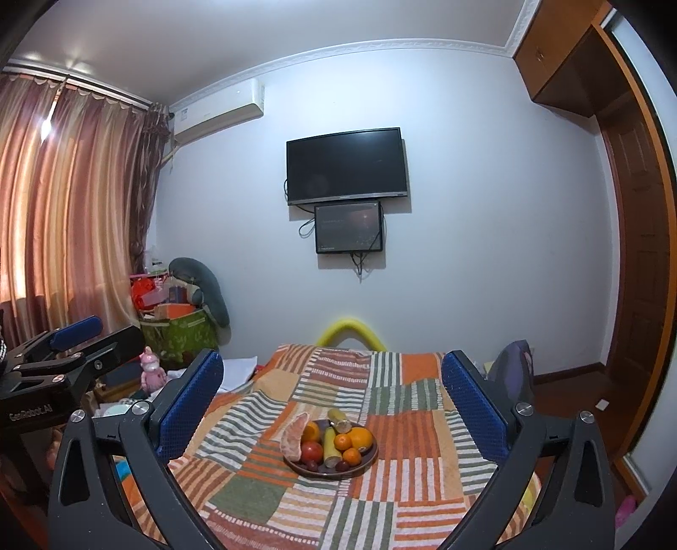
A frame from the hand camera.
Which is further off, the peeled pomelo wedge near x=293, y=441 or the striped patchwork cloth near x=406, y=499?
The peeled pomelo wedge.
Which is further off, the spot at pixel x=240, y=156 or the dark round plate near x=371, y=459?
The spot at pixel x=240, y=156.
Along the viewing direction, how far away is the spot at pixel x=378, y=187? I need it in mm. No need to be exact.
~1405 mm.
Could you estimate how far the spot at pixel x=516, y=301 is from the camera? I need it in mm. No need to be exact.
~1332 mm.
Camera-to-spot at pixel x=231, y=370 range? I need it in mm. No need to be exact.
~1032 mm.
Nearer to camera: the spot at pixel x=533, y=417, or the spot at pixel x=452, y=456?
The spot at pixel x=533, y=417.
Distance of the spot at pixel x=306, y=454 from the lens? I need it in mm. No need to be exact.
~403 mm.
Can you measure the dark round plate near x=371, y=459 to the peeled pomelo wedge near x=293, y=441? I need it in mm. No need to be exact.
~150 mm.
